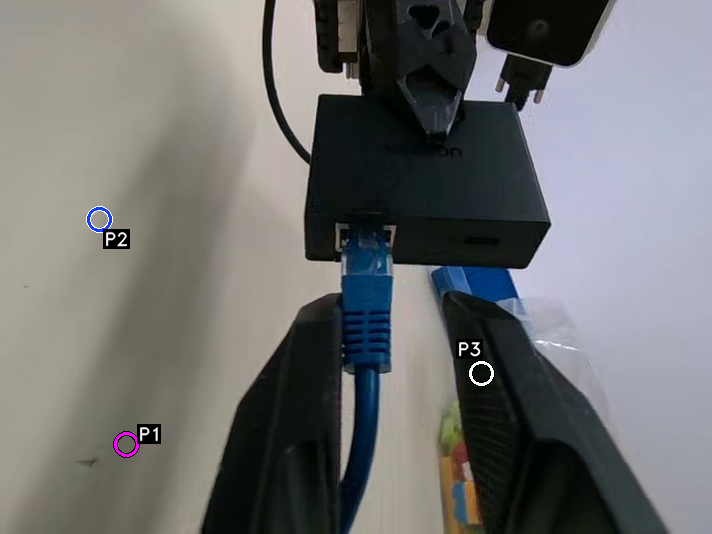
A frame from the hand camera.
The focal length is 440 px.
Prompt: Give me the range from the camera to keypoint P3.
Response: 7.3 cm

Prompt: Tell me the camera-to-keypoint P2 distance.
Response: 13.5 cm

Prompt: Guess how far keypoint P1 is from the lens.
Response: 11.5 cm

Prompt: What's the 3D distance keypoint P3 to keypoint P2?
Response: 12.1 cm

